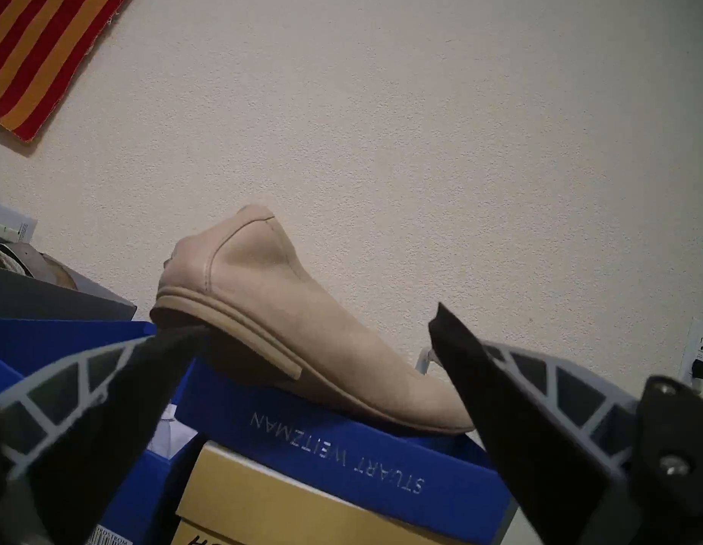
**Quick one: the surface at (62, 55) or the tan box seen at (310, 528), which is farther out from the camera?**
The surface at (62, 55)

**How far is it from the surface at (307, 1) over to the surface at (415, 466)? No need to be exact.**
Approx. 26 inches

**If I'm looking through this camera, how far away is the surface at (273, 49)? No need to be exact.**
Approx. 21 inches

